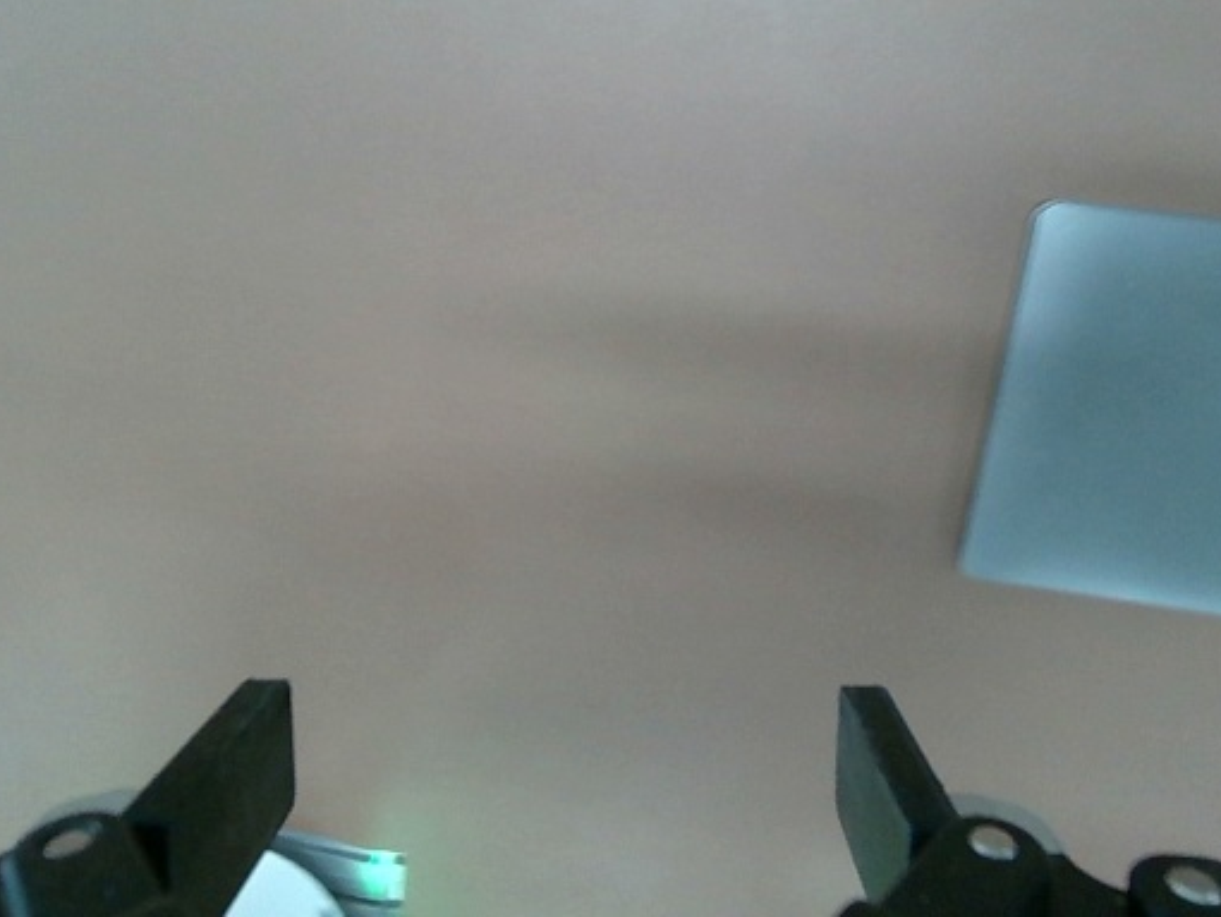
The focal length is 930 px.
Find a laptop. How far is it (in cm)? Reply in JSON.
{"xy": [1186, 444], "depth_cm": 48.3}
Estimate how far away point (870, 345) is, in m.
0.494
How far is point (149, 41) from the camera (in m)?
0.498
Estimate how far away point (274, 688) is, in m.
0.150
